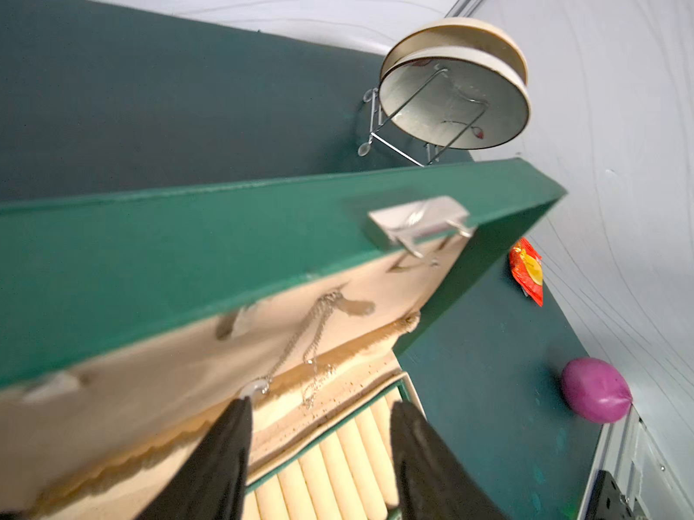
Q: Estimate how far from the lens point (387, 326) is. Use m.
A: Looks like 0.213 m.
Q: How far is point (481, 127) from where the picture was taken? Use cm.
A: Depth: 41.9 cm.
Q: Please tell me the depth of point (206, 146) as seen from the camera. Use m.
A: About 0.272 m.
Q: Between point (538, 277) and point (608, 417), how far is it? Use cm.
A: I get 21.6 cm.
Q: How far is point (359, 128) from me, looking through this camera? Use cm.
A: Depth: 42.3 cm.
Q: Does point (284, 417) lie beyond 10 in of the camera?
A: No.
